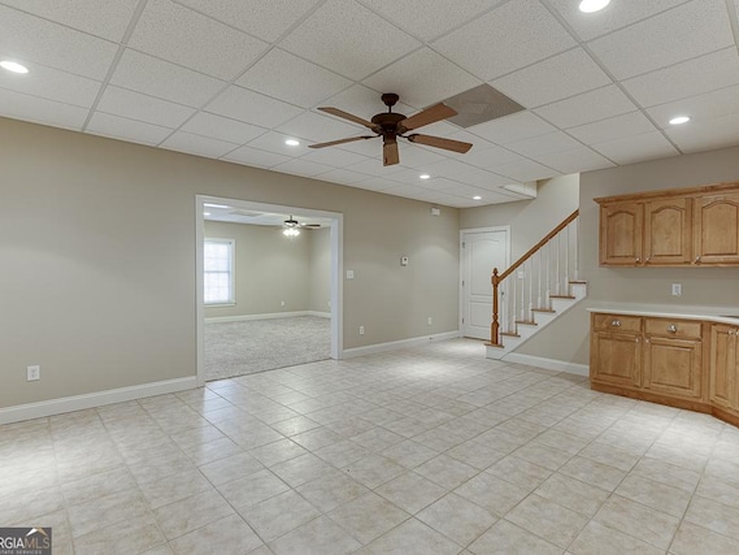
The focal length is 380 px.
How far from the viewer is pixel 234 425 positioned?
11.4 feet

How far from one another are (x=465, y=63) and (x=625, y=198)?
309 cm

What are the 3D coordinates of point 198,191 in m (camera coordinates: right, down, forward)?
(-2.02, -1.02, 4.63)

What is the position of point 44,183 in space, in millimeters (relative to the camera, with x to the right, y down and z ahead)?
(-3053, -882, 3741)

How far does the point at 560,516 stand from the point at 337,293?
170 inches

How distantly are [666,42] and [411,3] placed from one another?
155 cm

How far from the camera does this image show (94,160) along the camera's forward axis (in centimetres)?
398

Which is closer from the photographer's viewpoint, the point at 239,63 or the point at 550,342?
the point at 239,63

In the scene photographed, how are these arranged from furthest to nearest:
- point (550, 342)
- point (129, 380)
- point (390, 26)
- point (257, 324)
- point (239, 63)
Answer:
1. point (257, 324)
2. point (550, 342)
3. point (129, 380)
4. point (239, 63)
5. point (390, 26)

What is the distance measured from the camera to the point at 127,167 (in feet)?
13.7

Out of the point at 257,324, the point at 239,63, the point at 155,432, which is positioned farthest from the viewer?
the point at 257,324

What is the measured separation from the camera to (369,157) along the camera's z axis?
450 centimetres

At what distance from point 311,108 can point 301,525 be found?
2.97m

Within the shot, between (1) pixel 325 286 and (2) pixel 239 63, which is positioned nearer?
(2) pixel 239 63

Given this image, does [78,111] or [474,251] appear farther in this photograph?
[474,251]

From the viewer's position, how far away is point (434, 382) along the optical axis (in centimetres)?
476

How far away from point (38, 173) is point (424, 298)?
5665mm

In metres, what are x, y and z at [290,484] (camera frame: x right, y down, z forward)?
(-0.51, 1.35, 2.52)

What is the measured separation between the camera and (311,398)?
13.8 feet

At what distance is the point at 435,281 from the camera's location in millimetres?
7530

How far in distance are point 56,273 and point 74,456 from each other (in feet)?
5.94

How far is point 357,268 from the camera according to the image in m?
6.25

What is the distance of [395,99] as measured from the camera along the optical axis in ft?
9.46
